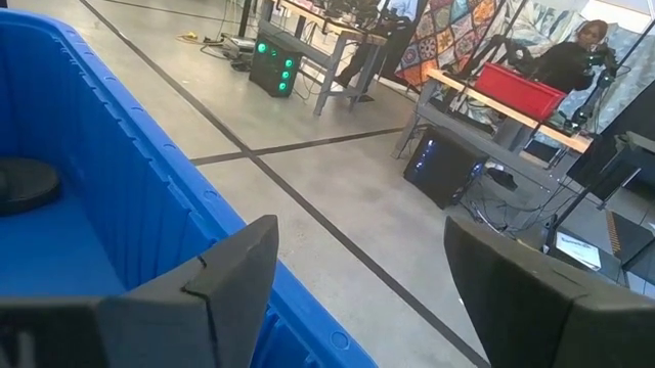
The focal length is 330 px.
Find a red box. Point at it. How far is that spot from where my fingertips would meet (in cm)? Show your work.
Where the fingertips would meet: pixel (357, 238), depth ≈ 10.9 cm
Red box: pixel (528, 96), depth ≈ 225.9 cm
Ahead = object depth - fingertip depth = 225.9 - 10.9 = 215.0 cm
Right of the fingertips ≈ 139.8 cm
Down from the fingertips ≈ -61.7 cm
Straight-line distance = sqrt(ahead^2 + right^2 + down^2) = sqrt(215.0^2 + 139.8^2 + (-61.7)^2) = 263.8 cm
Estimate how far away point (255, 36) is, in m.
4.270
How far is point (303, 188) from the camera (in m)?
2.175
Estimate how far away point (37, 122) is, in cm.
42.8
